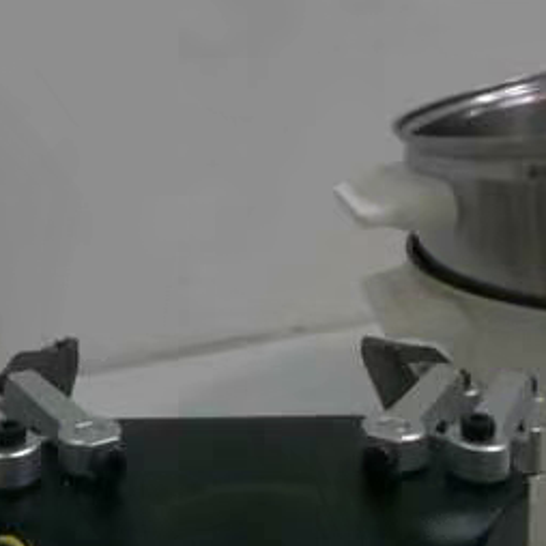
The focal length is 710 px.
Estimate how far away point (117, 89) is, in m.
0.675
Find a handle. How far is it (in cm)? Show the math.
Position in the image: (400, 198)
Opposite edges: (336, 196), (454, 196)
Apparent span = 454 - 336 = 118 px
True span ≈ 6.1 cm
Depth = focal length · true span / apparent span = 710 · 6.1 / 118 = 36.7 cm
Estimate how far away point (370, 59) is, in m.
0.656
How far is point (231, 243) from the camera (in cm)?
69.6
